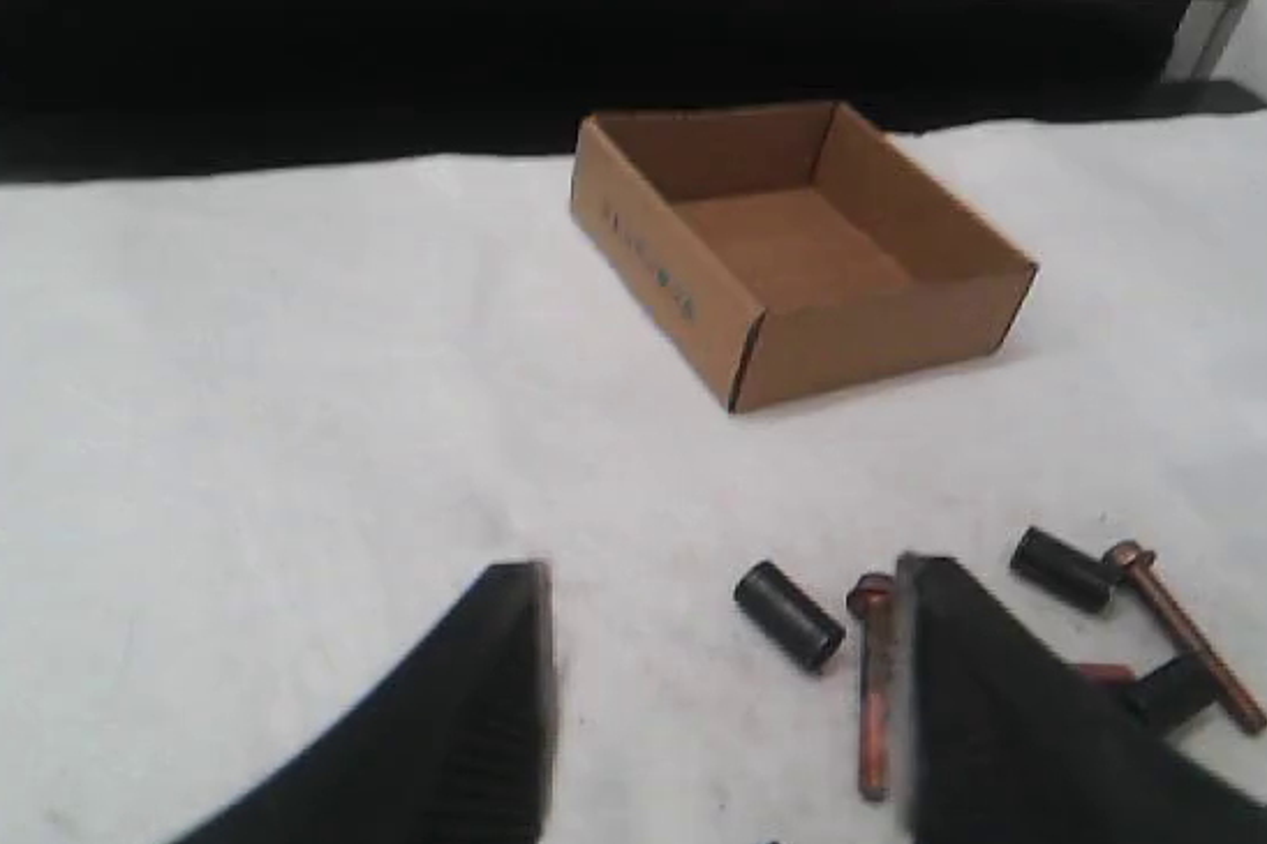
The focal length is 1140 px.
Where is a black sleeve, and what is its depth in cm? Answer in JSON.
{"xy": [791, 618], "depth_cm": 35.4}
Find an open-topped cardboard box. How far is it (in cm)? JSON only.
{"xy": [872, 331], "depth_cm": 45.9}
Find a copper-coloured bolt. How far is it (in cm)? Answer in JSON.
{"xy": [872, 664], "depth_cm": 35.4}
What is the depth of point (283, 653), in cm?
32.3
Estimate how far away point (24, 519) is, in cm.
34.0
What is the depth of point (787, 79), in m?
0.729
